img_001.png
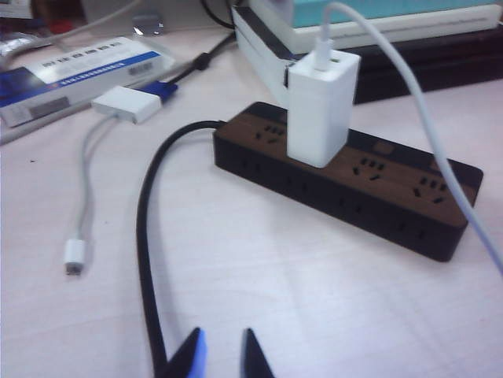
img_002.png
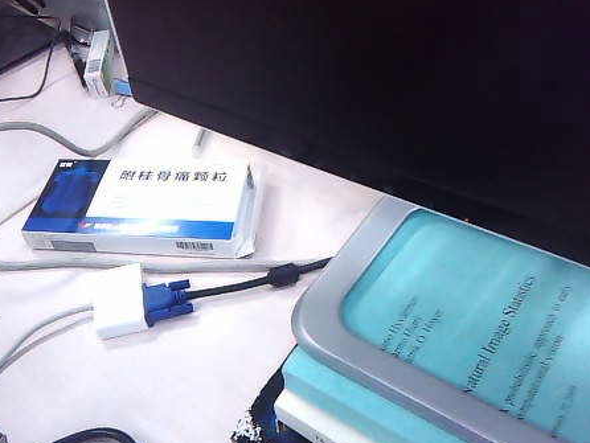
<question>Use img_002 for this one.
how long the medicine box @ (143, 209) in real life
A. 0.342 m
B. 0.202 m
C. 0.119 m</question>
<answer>B. 0.202 m</answer>
